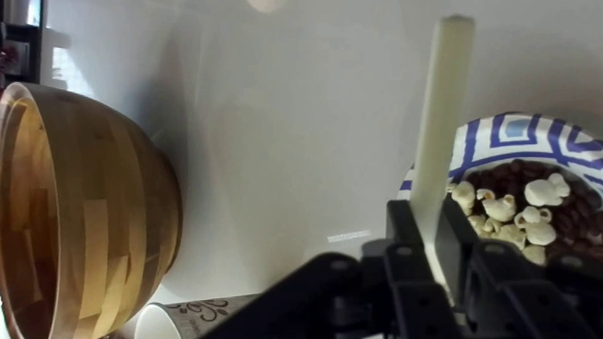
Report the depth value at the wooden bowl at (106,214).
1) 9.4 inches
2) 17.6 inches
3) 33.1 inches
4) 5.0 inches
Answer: 2) 17.6 inches
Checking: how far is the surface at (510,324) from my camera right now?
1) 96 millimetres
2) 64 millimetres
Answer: 1) 96 millimetres
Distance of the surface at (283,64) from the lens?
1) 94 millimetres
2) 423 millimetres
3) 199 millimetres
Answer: 2) 423 millimetres
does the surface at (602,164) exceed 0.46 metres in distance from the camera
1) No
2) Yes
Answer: 1) No
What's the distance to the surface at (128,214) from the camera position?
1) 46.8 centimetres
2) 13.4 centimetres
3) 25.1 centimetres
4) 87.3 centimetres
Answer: 1) 46.8 centimetres
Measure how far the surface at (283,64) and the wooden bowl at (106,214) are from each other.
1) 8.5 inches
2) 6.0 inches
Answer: 1) 8.5 inches
